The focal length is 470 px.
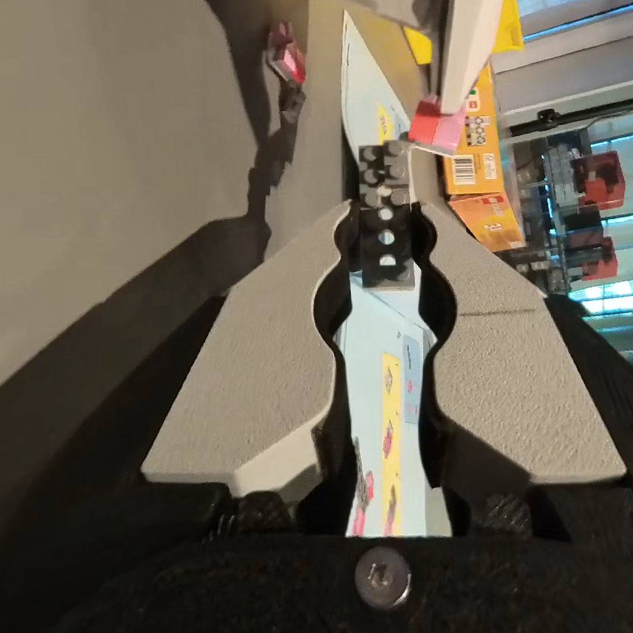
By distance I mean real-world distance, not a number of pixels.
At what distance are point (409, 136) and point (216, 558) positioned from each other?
0.127 meters

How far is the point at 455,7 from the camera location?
12.1 centimetres

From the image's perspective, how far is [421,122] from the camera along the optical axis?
0.144 metres

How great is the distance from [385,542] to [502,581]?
0.043ft

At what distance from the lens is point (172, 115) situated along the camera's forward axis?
14.7cm

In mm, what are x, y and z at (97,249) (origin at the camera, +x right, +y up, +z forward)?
(-52, 18, 123)

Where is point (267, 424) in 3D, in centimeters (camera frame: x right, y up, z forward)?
(-0.6, -1.5, 7.6)

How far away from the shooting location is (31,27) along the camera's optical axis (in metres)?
0.111

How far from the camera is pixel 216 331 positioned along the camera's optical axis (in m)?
0.093

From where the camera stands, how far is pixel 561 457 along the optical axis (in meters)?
0.065

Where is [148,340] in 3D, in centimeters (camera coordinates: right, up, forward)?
(-4.3, -0.5, 13.5)

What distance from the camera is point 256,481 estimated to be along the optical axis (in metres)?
0.070

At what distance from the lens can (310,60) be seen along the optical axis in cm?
23.1

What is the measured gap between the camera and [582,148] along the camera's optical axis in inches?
132.31
